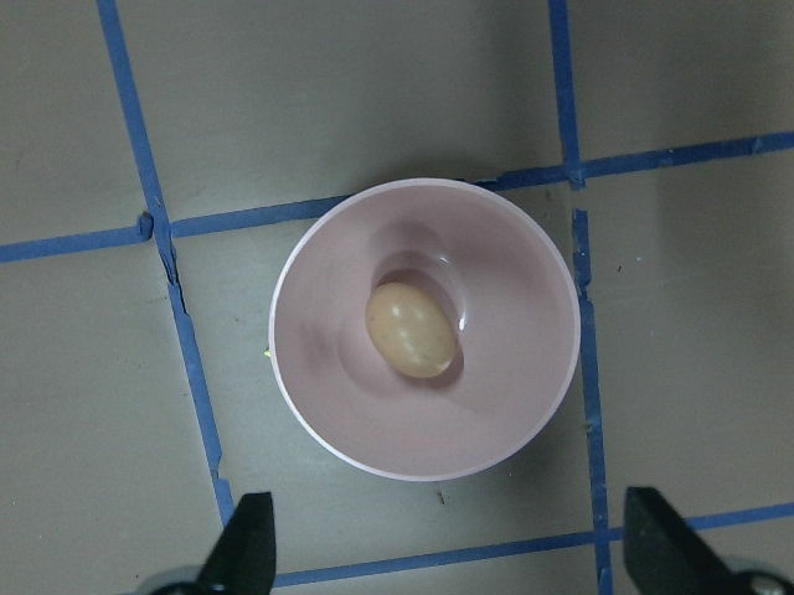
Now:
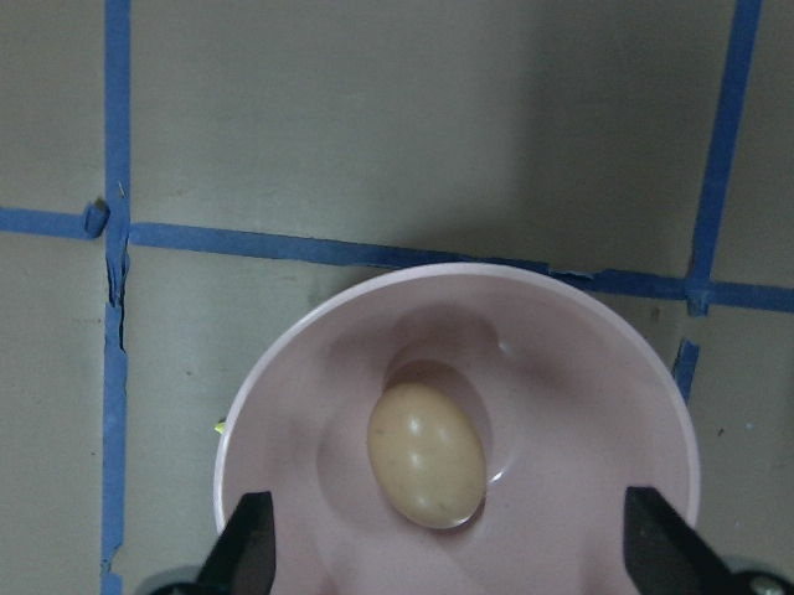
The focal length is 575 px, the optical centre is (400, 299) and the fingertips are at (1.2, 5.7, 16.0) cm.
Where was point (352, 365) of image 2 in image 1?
[346, 282]
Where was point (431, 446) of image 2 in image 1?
[409, 320]
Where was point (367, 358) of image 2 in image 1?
[354, 275]
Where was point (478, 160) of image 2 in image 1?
[393, 117]
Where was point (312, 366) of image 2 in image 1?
[316, 289]
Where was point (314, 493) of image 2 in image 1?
[343, 376]
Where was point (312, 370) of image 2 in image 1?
[317, 291]
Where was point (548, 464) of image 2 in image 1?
[495, 316]
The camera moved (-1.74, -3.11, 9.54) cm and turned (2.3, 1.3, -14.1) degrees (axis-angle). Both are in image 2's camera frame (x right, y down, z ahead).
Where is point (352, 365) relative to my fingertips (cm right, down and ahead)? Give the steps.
Match in image 1: (346, 282)
Lens distortion: small
Without the rotation = (346, 282) rotated by (-2.3, -1.3, 14.1) degrees = (336, 291)
Shift in y = 291 - 365 = -74 px
Pixels from centre = 291 - 299 = -8 px
Depth = (focal length · move down - pixels from centre · move ahead) / shift = (575 · (-3.11) - (-8) · 9.54) / (-74) = (-1788.25 - (-76.32)) / (-74) = -1711.93 / (-74) = 23.1 cm
Right of the camera = (x - centre x) · depth / focal length = (352 - 400) · 23.1 / 575 = -1.9 cm
Down from the camera = (y - centre y) · depth / focal length = (365 - 299) · 23.1 / 575 = 2.7 cm
Offset = (right, down, depth) - fingertips = (-1.9, 2.7, 23.1) - (1.2, 5.7, 16.0) = (-3.1, -3.0, 7.1) cm
Between the fingers? no
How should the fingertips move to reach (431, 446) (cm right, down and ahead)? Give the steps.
Match in image 1: (409, 320)
Lens distortion: small
Without the rotation = (409, 320) rotated by (-2.3, -1.3, 14.1) degrees = (388, 343)
Shift in y = 343 - 446 = -103 px
Pixels from centre = 343 - 299 = 44 px
Depth = (focal length · move down - pixels from centre · move ahead) / shift = (575 · (-3.11) - 44 · 9.54) / (-103) = (-1788.25 - 419.76) / (-103) = -2208.01 / (-103) = 21.4 cm
Right of the camera = (x - centre x) · depth / focal length = (431 - 400) · 21.4 / 575 = 1.2 cm
Down from the camera = (y - centre y) · depth / focal length = (446 - 299) · 21.4 / 575 = 5.5 cm
Offset = (right, down, depth) - fingertips = (1.2, 5.5, 21.4) - (1.2, 5.7, 16.0) = (0.0, -0.2, 5.4) cm
Between the fingers? no
